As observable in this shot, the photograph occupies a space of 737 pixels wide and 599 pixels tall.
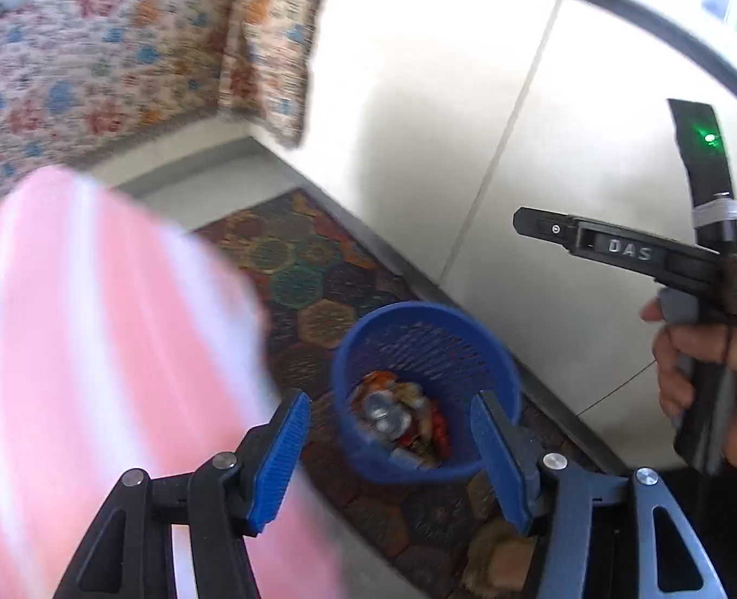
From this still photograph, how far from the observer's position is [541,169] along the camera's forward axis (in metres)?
0.427

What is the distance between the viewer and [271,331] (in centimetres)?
69.8

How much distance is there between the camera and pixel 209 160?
3.251 feet

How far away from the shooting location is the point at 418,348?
1.881 ft

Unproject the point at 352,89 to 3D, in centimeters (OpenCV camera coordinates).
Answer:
(-4.1, -45.4, 61.8)

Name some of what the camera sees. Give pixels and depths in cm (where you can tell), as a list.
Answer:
- blue mesh bin [427, 392]
- pink striped cloth [97, 392]
- patterned rug [308, 278]: 80.3 cm

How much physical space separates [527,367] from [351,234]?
0.580 meters

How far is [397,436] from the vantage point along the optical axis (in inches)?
21.60

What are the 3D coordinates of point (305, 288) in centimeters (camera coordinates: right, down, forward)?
(-14.9, -2.6, 78.3)

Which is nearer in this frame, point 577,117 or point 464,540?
point 577,117

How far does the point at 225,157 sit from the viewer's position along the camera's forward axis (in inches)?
40.50

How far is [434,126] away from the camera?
53.0cm

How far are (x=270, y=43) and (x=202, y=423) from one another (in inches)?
35.16

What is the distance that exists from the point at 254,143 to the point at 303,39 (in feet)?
1.774

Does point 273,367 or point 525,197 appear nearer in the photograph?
point 525,197

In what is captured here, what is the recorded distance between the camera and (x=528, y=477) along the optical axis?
63mm

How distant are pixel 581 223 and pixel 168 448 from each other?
262mm
